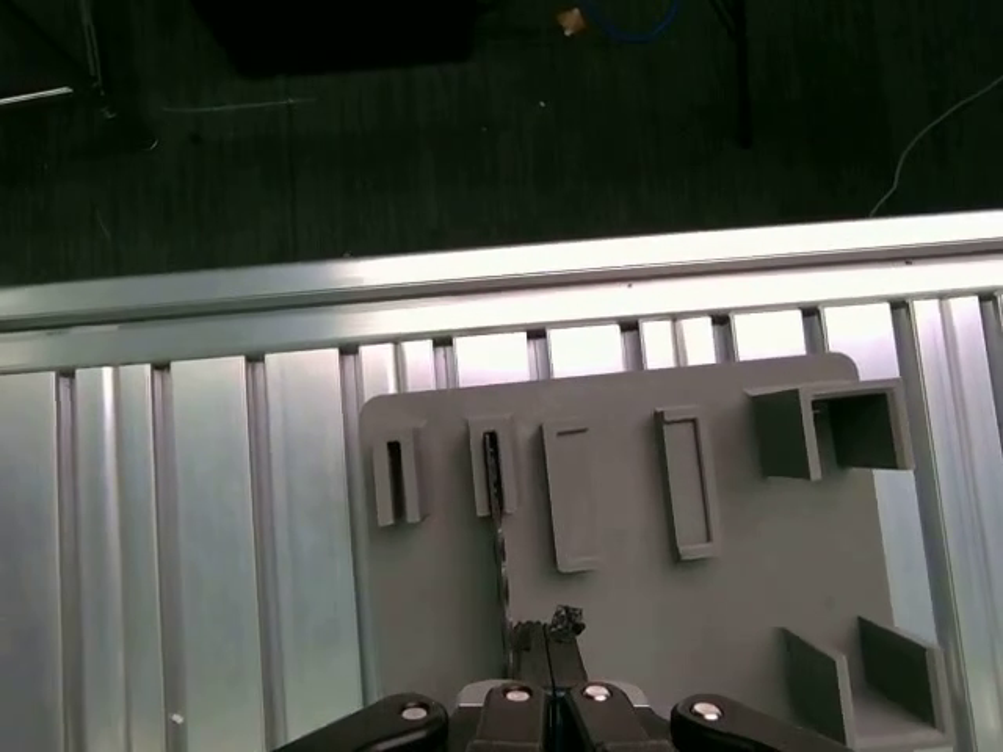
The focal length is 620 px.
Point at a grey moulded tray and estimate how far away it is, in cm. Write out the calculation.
Pixel: (691, 505)
Edges: (367, 598), (883, 550)
Apparent size = √((883 − 367)² + (598 − 550)²) = 518 px
Real size ≈ 21.1 cm
Distance from the camera = focal length × real size / apparent size = 620 × 21.1 / 518 = 25.3 cm
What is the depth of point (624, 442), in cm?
25.2
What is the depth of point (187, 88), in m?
1.094
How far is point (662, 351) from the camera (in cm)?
26.3
